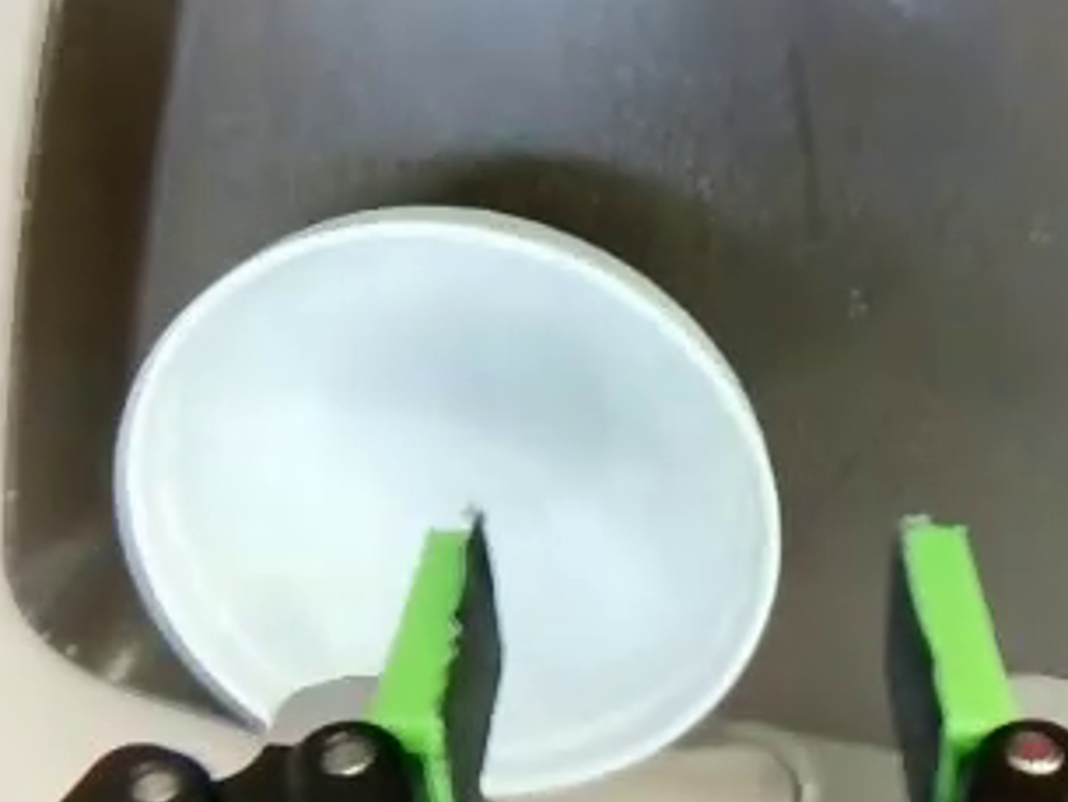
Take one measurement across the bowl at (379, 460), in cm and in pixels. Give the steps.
Physical size ~ 11.6 cm
Edges: (131, 389), (775, 594)
Apparent size = sqrt((775 - 131)**2 + (594 - 389)**2) = 676 px
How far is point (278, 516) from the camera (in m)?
0.238
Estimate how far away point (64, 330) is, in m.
0.236
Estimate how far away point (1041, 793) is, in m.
0.094
